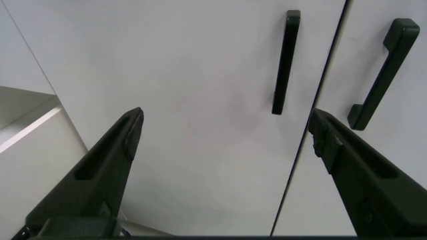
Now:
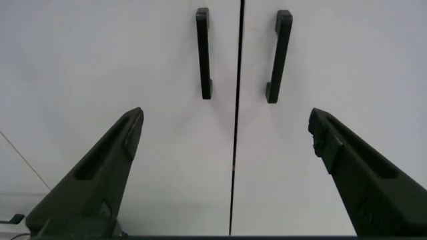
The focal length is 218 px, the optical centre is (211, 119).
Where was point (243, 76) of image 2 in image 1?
[325, 92]
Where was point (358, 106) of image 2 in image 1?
out of view
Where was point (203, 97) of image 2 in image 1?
[273, 112]
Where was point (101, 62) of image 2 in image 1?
[168, 60]
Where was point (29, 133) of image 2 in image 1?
[89, 119]
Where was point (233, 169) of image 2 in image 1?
[286, 190]
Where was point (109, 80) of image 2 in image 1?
[173, 79]
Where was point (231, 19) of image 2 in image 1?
[326, 25]
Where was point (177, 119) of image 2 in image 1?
[236, 128]
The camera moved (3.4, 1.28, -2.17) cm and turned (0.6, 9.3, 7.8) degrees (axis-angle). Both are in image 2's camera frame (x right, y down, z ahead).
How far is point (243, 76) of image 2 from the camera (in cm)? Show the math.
In image 1: (325, 92)
Lens distortion: small
With the camera's turn undone = (325, 92) rotated by (-0.6, -9.3, -7.8) degrees = (279, 84)
Shift in x = 279 − 243 = 36 px
Pixels from centre = 279 − 211 = 68 px
Depth = (focal length × move right − pixels from centre × move ahead) / shift = (218 × 3.4 − 68 × (-2.17)) / 36 = (741.2 − (-147.56)) / 36 = 888.76 / 36 = 24.7 cm
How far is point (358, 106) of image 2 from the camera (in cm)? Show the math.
In image 1: out of view, so can't triangulate
Estimated depth ≈ 24.9 cm
